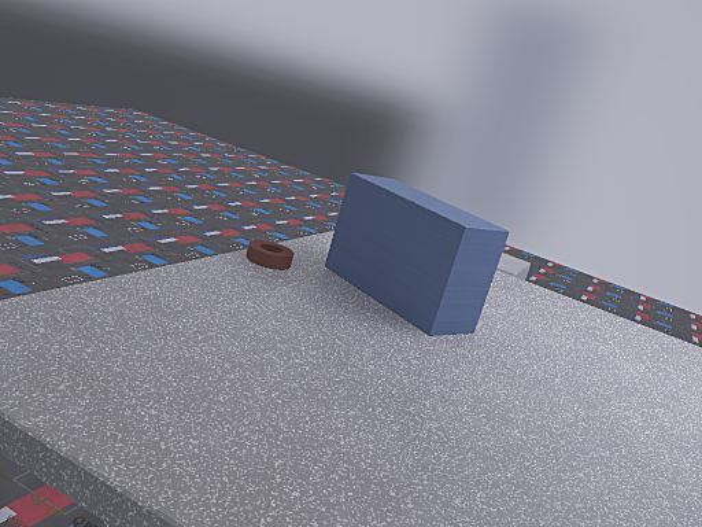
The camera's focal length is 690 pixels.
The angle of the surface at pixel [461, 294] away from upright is 0°.
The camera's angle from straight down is 75°.
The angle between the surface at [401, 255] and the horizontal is 90°.
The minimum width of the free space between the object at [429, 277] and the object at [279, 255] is 6 cm.
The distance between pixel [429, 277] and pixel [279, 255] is 21 cm.
